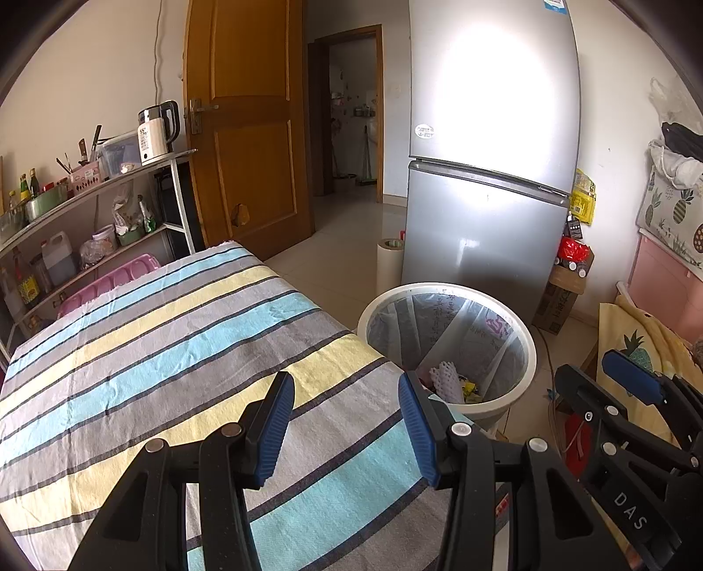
Next: the wooden door at pixel (246, 123) or the white kettle at pixel (156, 132), which is closer to the camera?
(A) the wooden door
(B) the white kettle
B
Next: the spot at (231, 147) or the spot at (427, 362), which is closer to the camera?
(A) the spot at (231, 147)
(B) the spot at (427, 362)
B
Next: the spot at (490, 101) or the striped table at pixel (154, 352), which is closer to the camera?
(A) the spot at (490, 101)
(B) the striped table at pixel (154, 352)
B
Next: the spot at (259, 463) or the spot at (244, 169), which is closer to the camera?
(A) the spot at (244, 169)
(B) the spot at (259, 463)
B
Next: the spot at (240, 112) or the spot at (346, 431), which is closer to the camera?
(A) the spot at (346, 431)
(B) the spot at (240, 112)
A
From the striped table at pixel (154, 352), how far is the wooden door at pixel (246, 123)?
(A) 28.1in
(B) 51.7in
B
